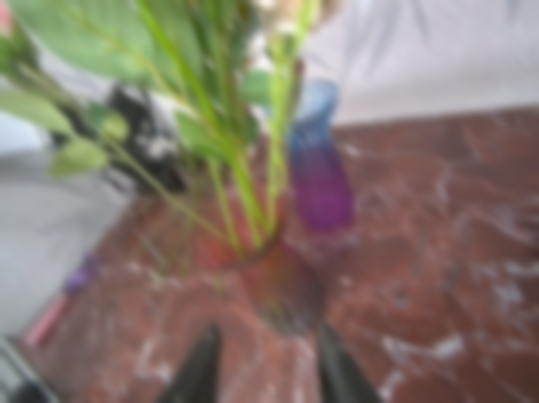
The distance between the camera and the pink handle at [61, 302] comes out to 53.9cm.
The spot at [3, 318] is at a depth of 55.1cm.
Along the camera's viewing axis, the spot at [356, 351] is 30.1cm out.
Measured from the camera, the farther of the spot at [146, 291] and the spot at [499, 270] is the spot at [146, 291].
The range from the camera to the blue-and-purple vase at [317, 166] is 34.0cm.
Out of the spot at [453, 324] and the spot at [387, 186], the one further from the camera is the spot at [387, 186].
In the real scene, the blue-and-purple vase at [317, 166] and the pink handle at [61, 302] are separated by 67.1cm, point to point.
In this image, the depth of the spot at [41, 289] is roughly 61.1cm.
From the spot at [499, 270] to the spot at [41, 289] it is 98.9cm.
